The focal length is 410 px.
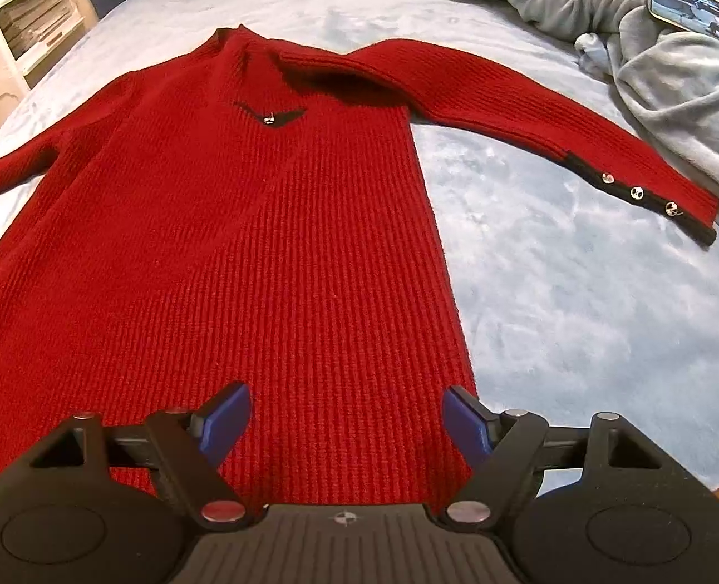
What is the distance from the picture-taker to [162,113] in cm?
37.7

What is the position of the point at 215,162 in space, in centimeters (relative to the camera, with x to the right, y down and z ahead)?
(-12.7, -11.5, 34.4)

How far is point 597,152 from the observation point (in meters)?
0.338

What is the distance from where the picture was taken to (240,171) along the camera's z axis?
340mm

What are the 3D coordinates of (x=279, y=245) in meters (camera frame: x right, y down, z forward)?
(-0.056, -0.033, 0.290)

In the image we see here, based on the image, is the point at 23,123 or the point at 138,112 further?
the point at 23,123

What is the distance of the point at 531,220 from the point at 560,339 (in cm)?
10.5

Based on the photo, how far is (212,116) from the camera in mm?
375

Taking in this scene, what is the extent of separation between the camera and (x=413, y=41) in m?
0.407

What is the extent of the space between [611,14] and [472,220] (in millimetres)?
394

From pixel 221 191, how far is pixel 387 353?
195 millimetres

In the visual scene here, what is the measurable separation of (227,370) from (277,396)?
0.035 metres

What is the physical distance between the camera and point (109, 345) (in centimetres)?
24.4

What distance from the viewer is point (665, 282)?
26.7 cm

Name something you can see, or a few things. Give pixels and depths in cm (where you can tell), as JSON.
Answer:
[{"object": "phone", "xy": [707, 20]}, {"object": "rumpled blue blanket", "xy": [629, 3], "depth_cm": 33.0}]

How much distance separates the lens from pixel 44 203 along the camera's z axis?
329 millimetres

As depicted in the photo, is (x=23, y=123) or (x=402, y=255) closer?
(x=402, y=255)

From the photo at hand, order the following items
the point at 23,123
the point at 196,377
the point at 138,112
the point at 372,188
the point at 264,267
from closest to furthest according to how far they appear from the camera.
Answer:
the point at 196,377 < the point at 264,267 < the point at 372,188 < the point at 138,112 < the point at 23,123
